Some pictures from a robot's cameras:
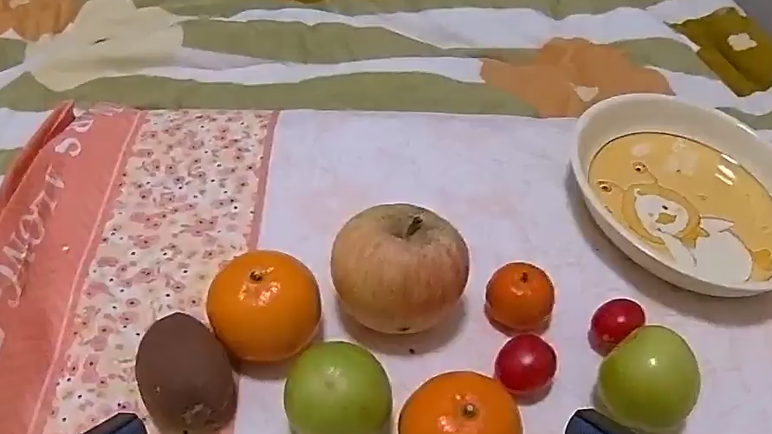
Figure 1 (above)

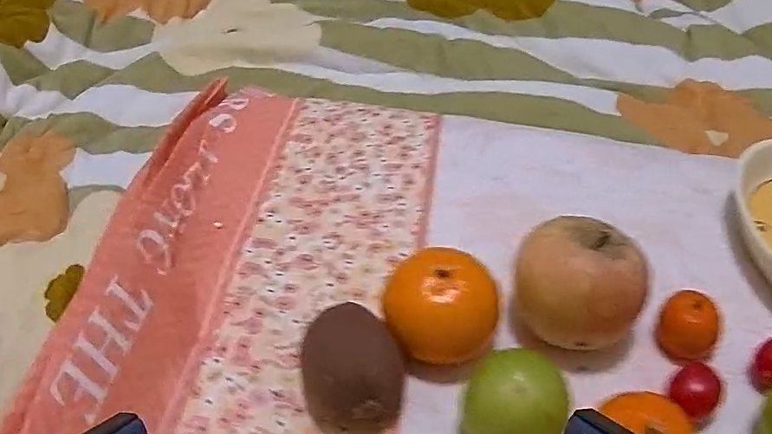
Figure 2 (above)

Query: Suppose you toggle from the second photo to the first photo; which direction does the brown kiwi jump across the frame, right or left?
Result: left
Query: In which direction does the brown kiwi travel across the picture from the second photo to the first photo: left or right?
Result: left
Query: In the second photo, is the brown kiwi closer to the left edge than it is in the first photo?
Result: no
